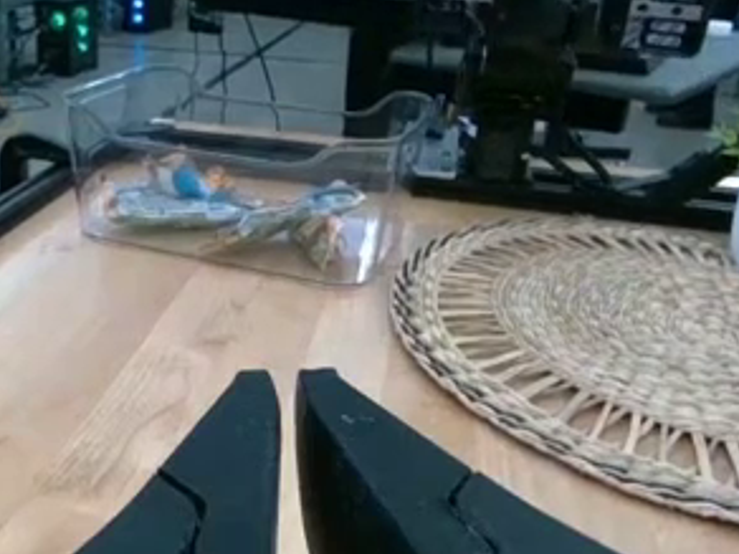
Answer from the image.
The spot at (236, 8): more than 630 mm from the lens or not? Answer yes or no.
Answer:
Yes
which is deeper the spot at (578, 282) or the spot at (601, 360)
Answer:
The spot at (578, 282)
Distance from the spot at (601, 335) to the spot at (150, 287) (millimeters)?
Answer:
Approximately 288 mm
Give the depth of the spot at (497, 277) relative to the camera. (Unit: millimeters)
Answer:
Approximately 612 mm
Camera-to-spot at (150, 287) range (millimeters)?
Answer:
Approximately 543 mm
